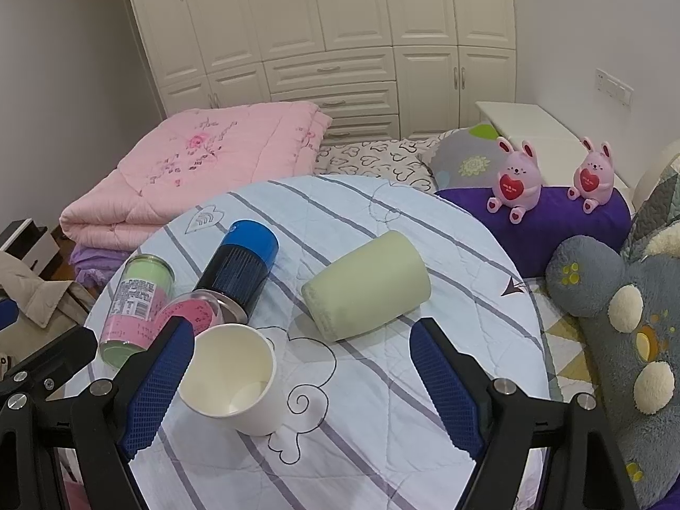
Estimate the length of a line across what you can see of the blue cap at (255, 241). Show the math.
Actual size ≈ 6.0 cm
Opposite edges: (230, 228), (276, 252)
Size in the image = √((276 - 230)² + (252 - 228)²) = 52 px
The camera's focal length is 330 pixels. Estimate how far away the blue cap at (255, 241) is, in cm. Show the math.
Distance = focal length · actual size / size in the image = 330 · 6.0 / 52 = 38.1 cm
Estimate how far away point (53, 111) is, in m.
1.960
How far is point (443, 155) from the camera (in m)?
1.160
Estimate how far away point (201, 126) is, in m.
1.386
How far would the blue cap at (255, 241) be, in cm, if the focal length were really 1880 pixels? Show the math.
Distance = focal length · actual size / size in the image = 1880 · 6.0 / 52 = 216.9 cm
